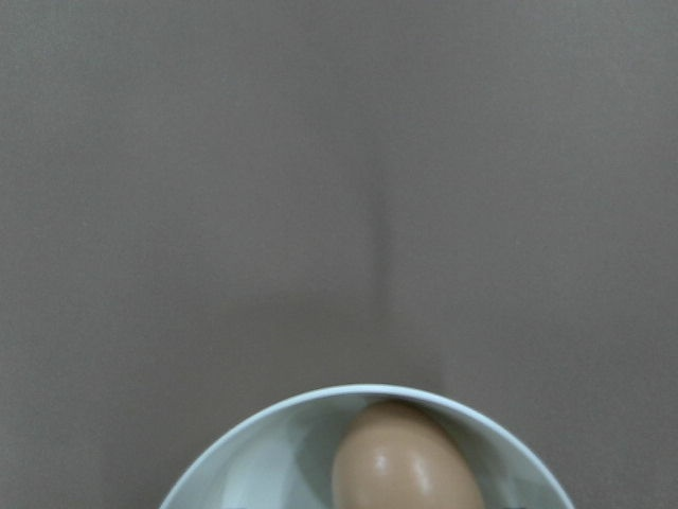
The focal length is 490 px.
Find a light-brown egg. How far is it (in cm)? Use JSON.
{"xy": [396, 460], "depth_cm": 13.9}
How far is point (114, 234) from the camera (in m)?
0.174
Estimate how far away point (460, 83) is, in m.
0.178
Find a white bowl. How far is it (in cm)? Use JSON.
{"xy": [271, 463], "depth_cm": 16.1}
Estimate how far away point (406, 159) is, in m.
0.176
